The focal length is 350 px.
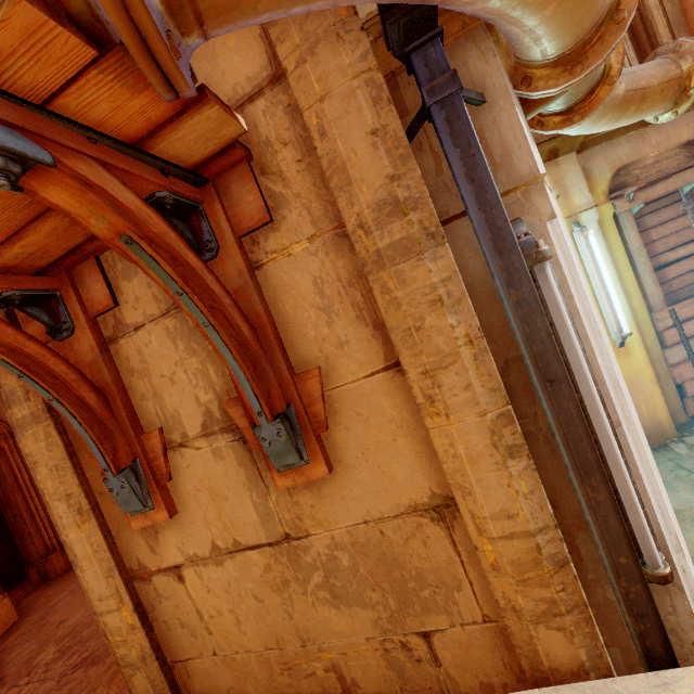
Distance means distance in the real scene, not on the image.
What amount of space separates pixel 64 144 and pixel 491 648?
263 centimetres

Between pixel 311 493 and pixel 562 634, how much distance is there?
4.01 ft

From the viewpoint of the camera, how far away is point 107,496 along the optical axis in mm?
2168

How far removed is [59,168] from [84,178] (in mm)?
62

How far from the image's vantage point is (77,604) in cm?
655

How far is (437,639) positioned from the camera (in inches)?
67.9

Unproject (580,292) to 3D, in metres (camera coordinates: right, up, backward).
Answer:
(1.09, 0.26, -1.62)

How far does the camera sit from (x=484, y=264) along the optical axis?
1680mm

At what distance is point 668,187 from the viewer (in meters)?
4.57

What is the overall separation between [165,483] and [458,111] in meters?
2.34

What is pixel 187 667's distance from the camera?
7.21 feet

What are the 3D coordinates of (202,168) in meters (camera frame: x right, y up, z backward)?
(-0.64, 0.79, -1.54)

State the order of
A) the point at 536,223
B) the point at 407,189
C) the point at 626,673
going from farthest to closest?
the point at 626,673 > the point at 536,223 > the point at 407,189

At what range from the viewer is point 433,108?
1.37 m

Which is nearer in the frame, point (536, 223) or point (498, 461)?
point (498, 461)

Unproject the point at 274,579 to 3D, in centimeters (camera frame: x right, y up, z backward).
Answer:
(-40, -129, -193)

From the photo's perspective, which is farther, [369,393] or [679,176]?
[679,176]

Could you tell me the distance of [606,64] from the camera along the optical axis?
96.9 inches

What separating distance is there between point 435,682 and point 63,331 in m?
2.73

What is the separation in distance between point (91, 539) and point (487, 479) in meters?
2.33

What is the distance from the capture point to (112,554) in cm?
213

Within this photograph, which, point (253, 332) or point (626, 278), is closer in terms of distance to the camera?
point (253, 332)

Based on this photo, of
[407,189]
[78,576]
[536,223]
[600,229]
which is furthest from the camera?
[600,229]
